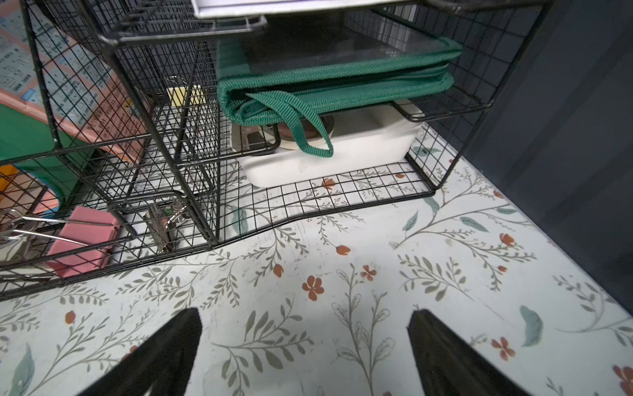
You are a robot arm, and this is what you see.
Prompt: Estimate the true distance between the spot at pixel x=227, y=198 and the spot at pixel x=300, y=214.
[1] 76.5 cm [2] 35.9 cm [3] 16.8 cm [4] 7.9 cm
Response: [4] 7.9 cm

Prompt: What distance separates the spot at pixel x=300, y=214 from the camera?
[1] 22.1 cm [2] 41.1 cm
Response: [1] 22.1 cm

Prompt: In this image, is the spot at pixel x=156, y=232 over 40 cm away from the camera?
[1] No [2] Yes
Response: [1] No

